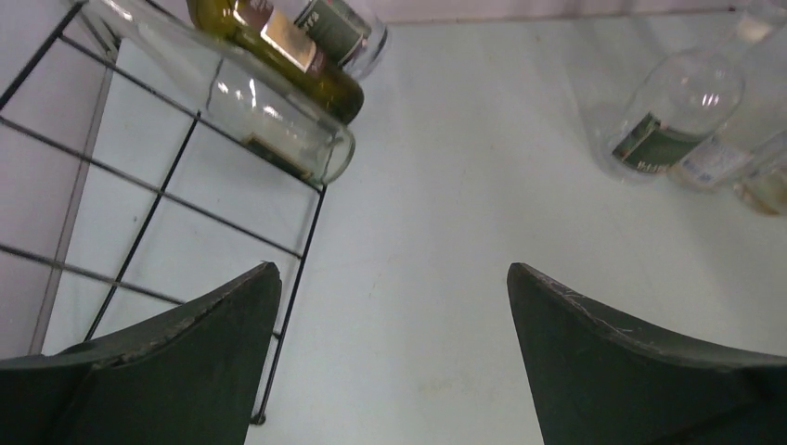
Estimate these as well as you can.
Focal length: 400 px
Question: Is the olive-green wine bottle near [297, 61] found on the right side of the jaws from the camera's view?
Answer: no

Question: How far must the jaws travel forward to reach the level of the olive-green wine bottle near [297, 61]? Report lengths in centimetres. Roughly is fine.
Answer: Around 33 cm forward.

